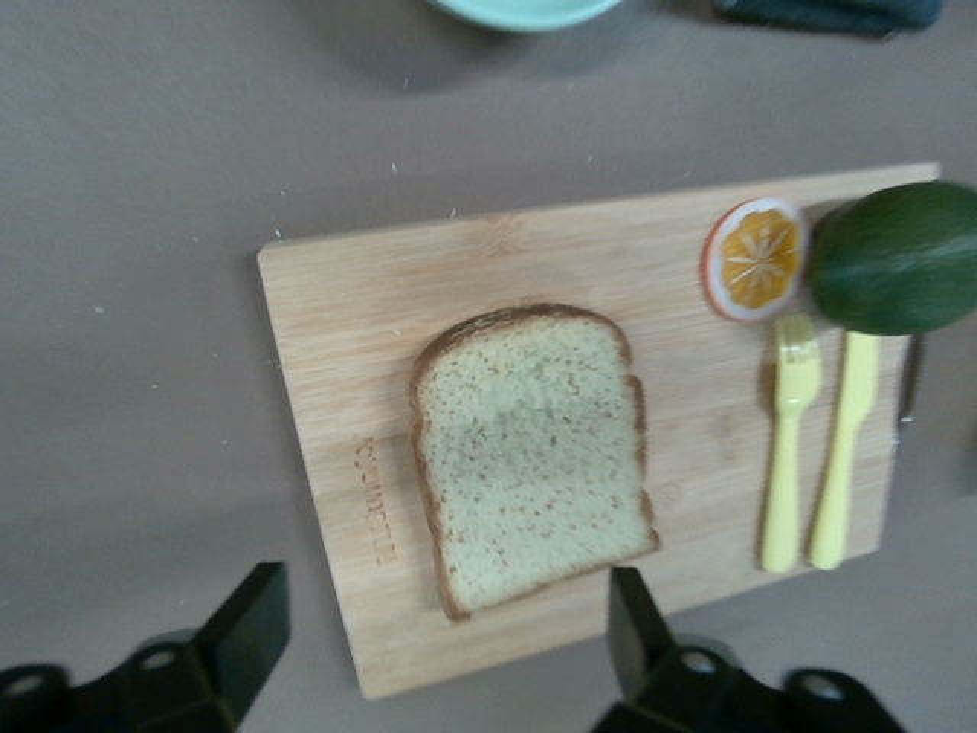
Suppose a hand presses on the camera-view left side of the green avocado at [899, 257] and shoves it sideways; will the green avocado at [899, 257] go away from the gripper or toward the gripper?
away from the gripper

Which way should the camera pan to push the orange slice at [756, 257] out of the frame as quickly as possible: right or left?
left

